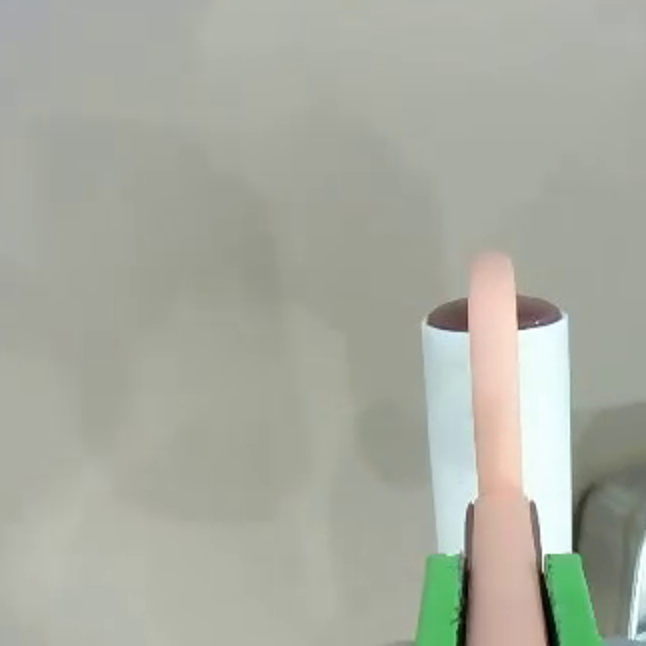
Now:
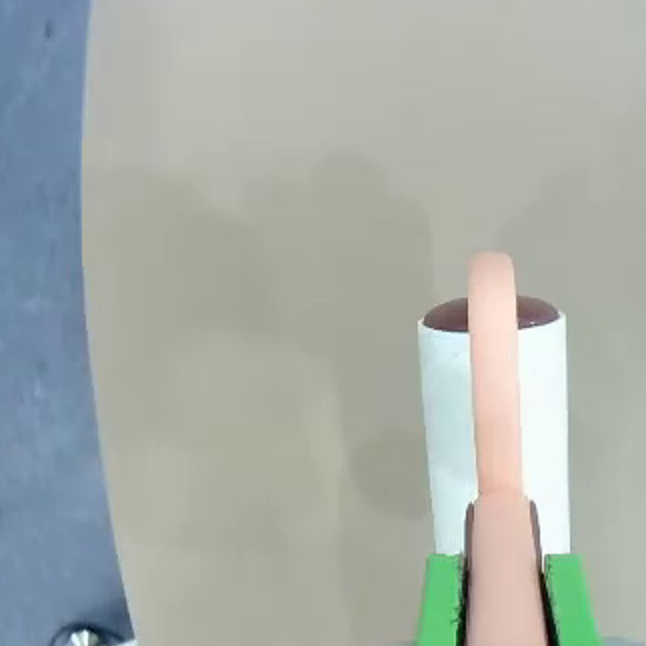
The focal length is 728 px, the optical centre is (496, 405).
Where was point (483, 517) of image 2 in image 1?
moved
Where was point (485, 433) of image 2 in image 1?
moved
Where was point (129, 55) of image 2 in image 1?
out of view
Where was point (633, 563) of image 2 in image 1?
out of view
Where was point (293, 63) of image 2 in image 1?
out of view
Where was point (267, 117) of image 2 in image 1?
out of view
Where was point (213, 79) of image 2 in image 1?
out of view
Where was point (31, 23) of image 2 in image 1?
out of view
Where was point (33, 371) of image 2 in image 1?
out of view
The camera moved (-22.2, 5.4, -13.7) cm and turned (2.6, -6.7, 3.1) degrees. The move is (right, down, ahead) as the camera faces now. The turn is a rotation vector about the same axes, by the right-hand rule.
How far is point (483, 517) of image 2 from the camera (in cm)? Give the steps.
Same point in image 1: it moved, so can't triangulate
Depth ≈ 15.7 cm
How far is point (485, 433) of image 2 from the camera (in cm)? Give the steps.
Same point in image 1: it moved, so can't triangulate
Depth ≈ 16.7 cm
